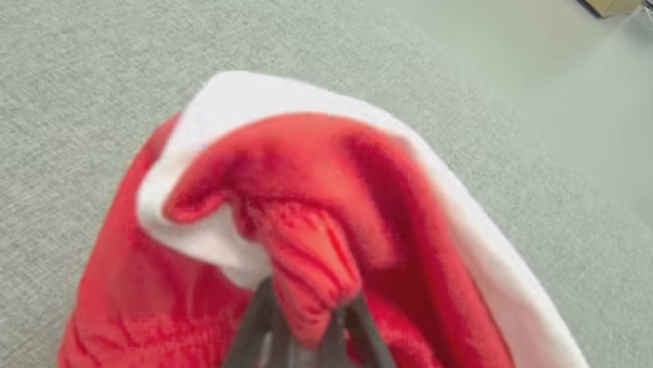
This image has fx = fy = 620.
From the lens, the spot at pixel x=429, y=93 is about 38.5 centimeters away.
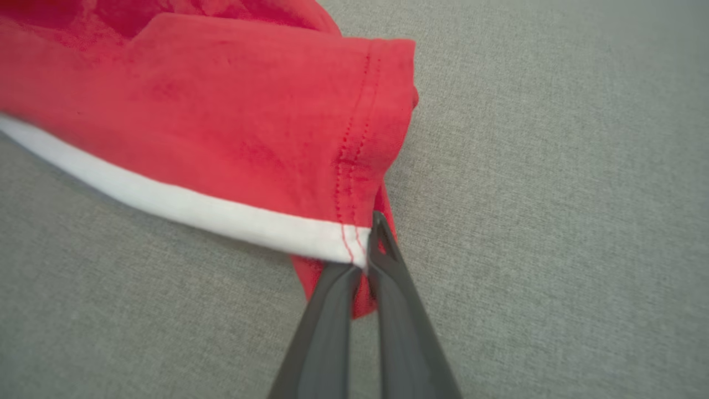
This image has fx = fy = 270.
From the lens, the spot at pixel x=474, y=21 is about 22.0 centimeters away.
